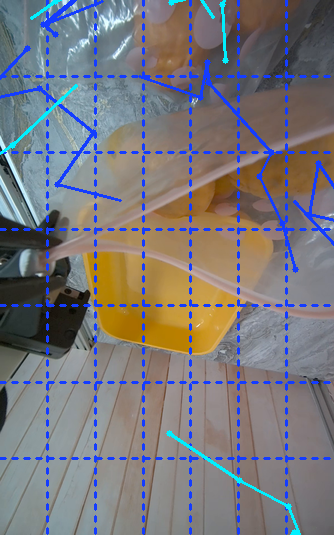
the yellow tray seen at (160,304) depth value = 439 millimeters
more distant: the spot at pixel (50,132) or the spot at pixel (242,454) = the spot at pixel (242,454)
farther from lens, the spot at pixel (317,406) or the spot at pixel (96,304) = the spot at pixel (317,406)
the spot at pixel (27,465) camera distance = 470 millimeters
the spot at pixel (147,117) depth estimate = 226 millimeters
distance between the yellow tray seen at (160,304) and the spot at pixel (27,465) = 520 millimeters
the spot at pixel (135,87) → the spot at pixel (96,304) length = 334 millimeters
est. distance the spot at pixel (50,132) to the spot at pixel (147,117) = 130 millimeters
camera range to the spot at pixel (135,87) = 211 millimeters
